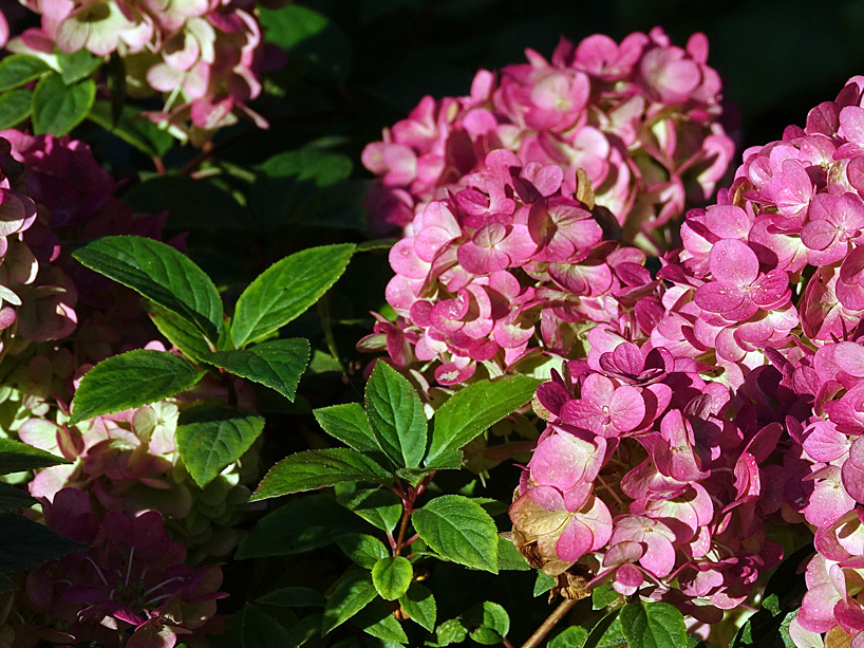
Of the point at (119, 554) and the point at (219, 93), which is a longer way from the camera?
point at (219, 93)
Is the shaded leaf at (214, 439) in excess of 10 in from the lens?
yes
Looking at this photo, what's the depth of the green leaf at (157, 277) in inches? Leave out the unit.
26.3
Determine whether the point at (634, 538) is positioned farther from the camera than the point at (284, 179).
no
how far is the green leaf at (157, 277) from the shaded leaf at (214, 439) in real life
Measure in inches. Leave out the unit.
2.5
